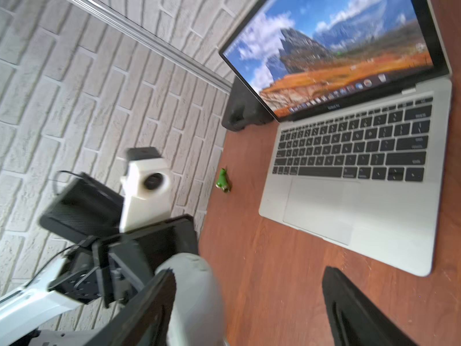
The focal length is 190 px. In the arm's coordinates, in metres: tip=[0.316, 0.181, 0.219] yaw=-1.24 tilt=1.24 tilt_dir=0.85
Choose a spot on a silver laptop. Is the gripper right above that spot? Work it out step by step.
Silver laptop: pixel (356, 195)
Where the gripper would land: (417, 284)
Gap right in the image ≈ -0.035 m
Gap up in the image ≈ 0.103 m
Image right, in the arm's axes = (cos(yaw), sin(yaw)) = (cos(-1.24), sin(-1.24)) = (0.325, -0.946)
Image up, in the arm's axes = (-sin(yaw), cos(yaw)) = (0.946, 0.325)
Move = gap right × image right + gap up × image up = -0.035 × (0.325, -0.946) + 0.103 × (0.946, 0.325) = (0.086, 0.067) m
Target = tip + move = (0.316, 0.181) + (0.086, 0.067) = (0.402, 0.248) m
Length of the move = √(0.086² + 0.067²) = 0.109 m
Lined up (within 0.02 m)? 0.109 ≥ 0.02, so no
